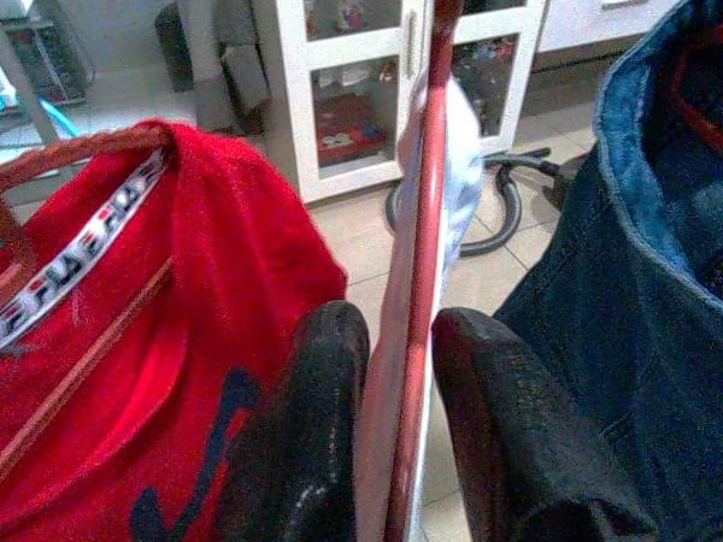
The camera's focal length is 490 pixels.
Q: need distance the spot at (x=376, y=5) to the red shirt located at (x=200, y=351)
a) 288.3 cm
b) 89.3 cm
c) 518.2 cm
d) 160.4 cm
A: b
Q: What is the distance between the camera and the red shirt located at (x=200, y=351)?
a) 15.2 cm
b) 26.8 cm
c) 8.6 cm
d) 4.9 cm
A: b
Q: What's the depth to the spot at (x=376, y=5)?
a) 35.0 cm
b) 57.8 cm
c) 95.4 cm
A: c
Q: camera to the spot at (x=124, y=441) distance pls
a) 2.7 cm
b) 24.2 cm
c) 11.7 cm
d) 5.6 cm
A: b
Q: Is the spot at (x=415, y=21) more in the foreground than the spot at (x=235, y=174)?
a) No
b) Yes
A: a
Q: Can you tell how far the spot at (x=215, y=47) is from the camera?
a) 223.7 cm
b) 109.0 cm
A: b
